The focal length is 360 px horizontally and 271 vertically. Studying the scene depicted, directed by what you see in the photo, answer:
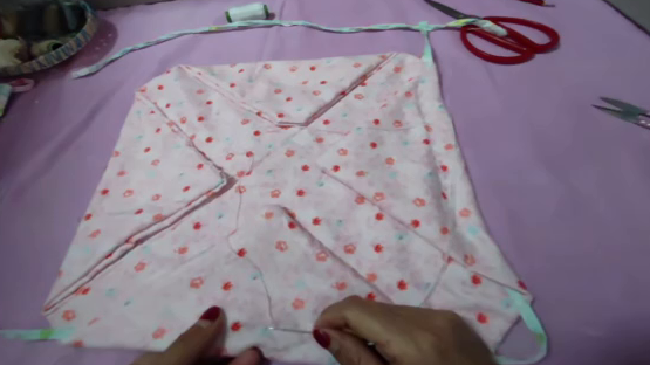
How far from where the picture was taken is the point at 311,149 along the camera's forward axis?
0.324 m

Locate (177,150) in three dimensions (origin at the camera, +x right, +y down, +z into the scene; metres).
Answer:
(-0.138, -0.038, 0.330)

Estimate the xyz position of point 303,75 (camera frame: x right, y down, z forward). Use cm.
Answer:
(-2.1, -14.5, 35.8)

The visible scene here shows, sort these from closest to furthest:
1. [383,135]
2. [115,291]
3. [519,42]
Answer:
[115,291] → [383,135] → [519,42]

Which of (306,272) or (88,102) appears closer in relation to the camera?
(306,272)

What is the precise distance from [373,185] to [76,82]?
366mm

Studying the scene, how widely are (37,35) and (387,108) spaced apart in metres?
0.462

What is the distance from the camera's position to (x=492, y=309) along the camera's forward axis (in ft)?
0.919

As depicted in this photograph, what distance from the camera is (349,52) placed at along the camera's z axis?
15.00 inches

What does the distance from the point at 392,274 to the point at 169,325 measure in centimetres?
15.3

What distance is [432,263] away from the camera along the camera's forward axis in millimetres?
295

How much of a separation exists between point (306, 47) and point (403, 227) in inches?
10.59

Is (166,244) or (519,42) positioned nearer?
(166,244)

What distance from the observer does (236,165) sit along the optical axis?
0.319 meters

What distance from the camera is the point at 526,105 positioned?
0.346 m

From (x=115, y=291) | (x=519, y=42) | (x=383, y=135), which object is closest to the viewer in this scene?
(x=115, y=291)

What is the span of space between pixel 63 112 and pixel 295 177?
27.5cm

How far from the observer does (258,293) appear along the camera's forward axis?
0.908 feet

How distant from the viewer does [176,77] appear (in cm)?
36.0

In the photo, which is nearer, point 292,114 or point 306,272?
point 306,272

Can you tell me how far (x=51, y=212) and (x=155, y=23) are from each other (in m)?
0.333

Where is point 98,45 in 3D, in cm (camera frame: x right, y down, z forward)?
(-29.7, -23.2, 40.3)

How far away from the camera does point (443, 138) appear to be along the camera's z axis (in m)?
0.328
